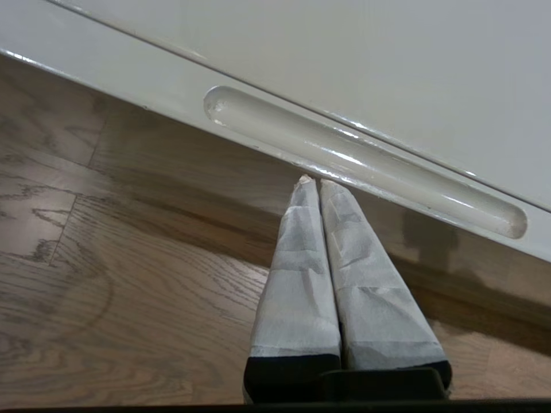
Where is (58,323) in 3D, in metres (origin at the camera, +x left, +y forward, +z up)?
(0.370, 0.637, -0.200)

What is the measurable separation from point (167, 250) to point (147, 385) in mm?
242

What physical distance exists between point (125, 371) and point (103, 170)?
1.186 ft

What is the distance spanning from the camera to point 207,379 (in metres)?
0.686

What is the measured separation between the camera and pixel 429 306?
0.795 metres

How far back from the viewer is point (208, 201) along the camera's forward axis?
0.714m

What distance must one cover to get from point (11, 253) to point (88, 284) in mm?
131

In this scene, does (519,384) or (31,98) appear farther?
(519,384)

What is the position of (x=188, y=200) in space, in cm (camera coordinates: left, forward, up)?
(16.3, 70.6, 1.1)

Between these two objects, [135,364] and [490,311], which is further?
[490,311]

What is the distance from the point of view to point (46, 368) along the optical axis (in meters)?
0.627

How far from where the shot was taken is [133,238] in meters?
0.677

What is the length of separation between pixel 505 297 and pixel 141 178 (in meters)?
0.831

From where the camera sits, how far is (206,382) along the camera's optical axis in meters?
0.684

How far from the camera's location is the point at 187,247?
0.697m

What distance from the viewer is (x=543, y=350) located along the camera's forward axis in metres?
0.857

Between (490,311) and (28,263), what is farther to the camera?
(490,311)
